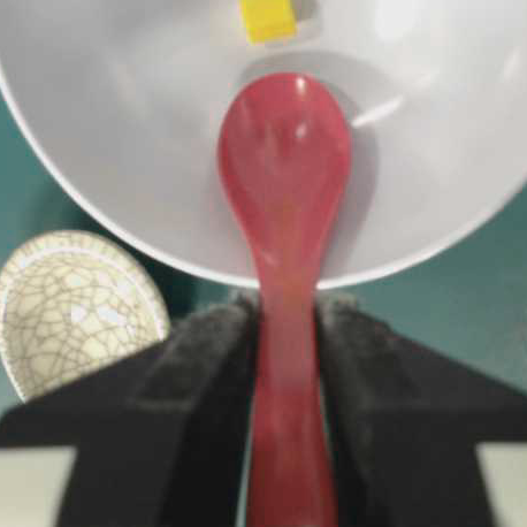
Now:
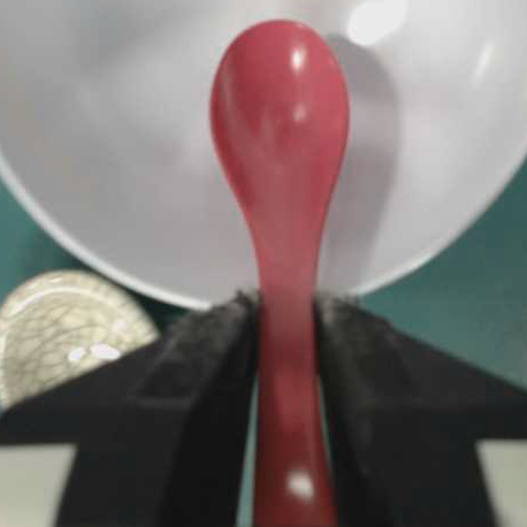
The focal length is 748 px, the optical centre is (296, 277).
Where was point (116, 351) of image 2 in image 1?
[117, 315]
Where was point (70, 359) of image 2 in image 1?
[71, 318]
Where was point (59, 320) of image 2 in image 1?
[63, 279]
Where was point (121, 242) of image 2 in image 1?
[133, 213]
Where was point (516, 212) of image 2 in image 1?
[524, 207]
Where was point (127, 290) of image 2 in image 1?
[133, 252]
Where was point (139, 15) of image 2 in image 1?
out of view
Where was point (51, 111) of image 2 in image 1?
[70, 74]
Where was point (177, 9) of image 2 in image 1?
out of view
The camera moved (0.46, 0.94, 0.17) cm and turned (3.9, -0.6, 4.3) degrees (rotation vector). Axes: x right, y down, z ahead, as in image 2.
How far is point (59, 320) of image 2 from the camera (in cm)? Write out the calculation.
Match in image 1: (63, 279)
Lens distortion: small
Corrected for the turn = (63, 279) rotated by (-3.9, 0.6, -4.3) degrees = (74, 347)
Disparity in y = 347 − 320 = 27 px
Pixels from centre = 347 − 277 = 70 px
Depth = (focal length × move down − pixels from centre × move ahead) ÷ disparity = (748 × 0.94 − 70 × 0.17) ÷ 27 = (703.12 − 11.9) ÷ 27 = 691.22 ÷ 27 = 25.6 cm
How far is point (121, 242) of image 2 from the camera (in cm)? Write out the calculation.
Match in image 1: (133, 213)
Lens distortion: small
Corrected for the turn = (133, 213) rotated by (-3.9, 0.6, -4.3) degrees = (139, 276)
Disparity in y = 276 − 242 = 34 px
Pixels from centre = 276 − 277 = -1 px
Depth = (focal length × move down − pixels from centre × move ahead) ÷ disparity = (748 × 0.94 − (-1) × 0.17) ÷ 34 = (703.12 − (-0.17)) ÷ 34 = 703.29 ÷ 34 = 20.7 cm
